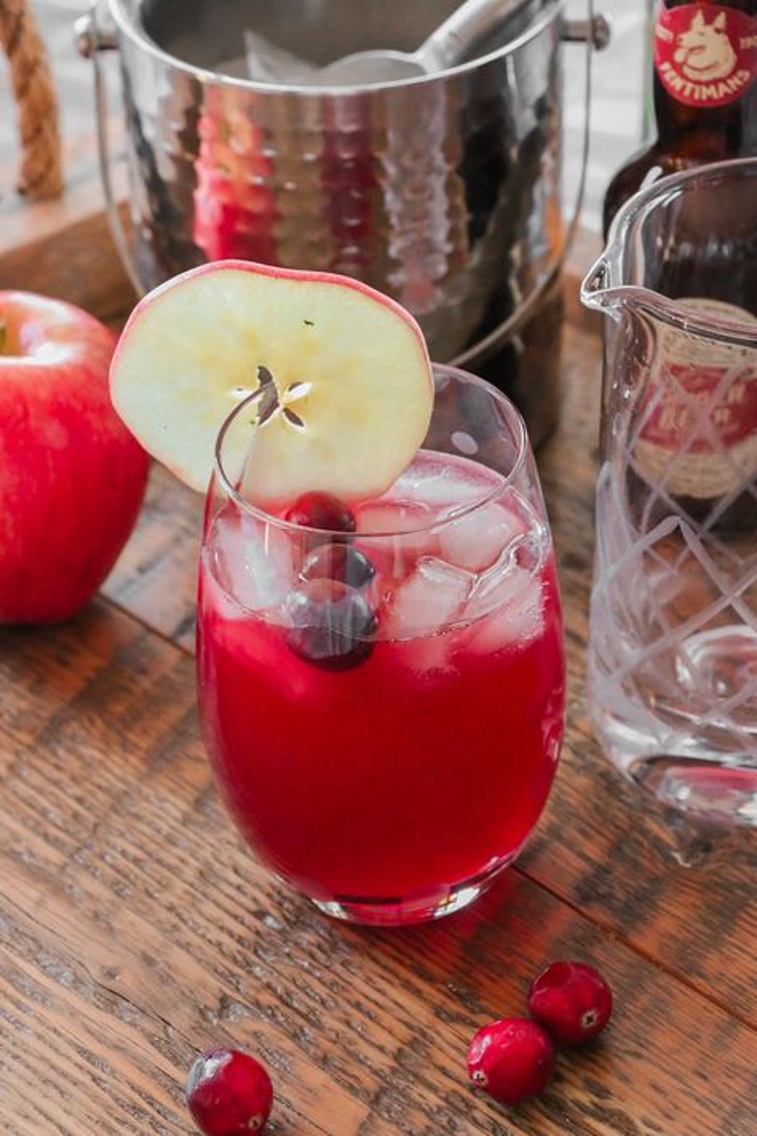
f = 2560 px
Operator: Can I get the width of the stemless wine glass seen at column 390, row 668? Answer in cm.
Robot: 8.4 cm
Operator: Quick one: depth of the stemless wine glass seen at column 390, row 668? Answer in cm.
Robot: 57.4 cm
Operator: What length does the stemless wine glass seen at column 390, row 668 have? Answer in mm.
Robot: 128 mm
